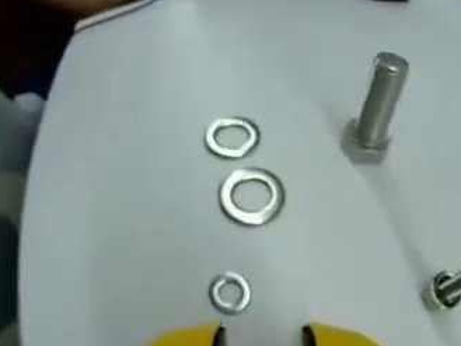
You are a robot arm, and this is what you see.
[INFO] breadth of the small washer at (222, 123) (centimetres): 3
